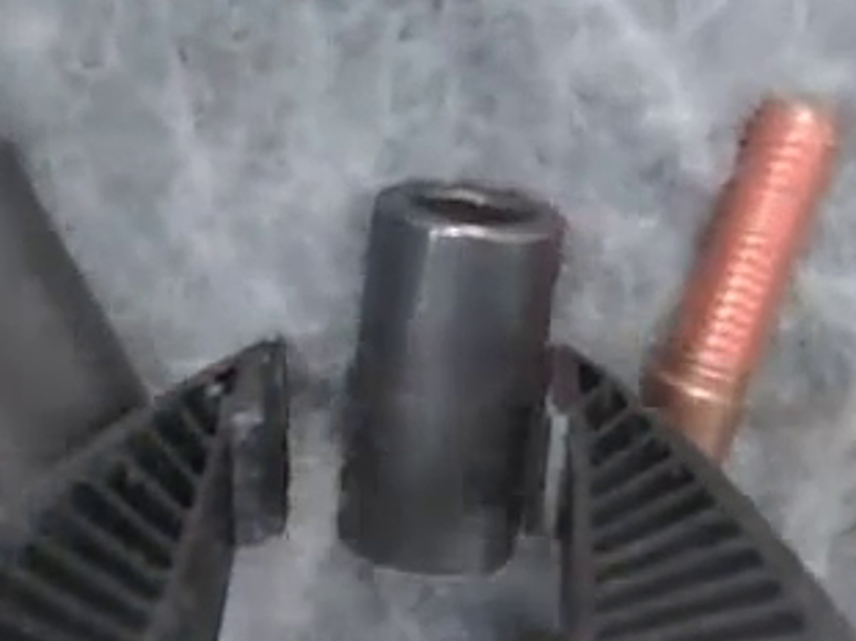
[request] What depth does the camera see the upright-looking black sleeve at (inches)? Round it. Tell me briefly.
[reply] Somewhere near 5 in.
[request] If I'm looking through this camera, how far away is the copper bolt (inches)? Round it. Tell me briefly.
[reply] Estimated at 5 in.
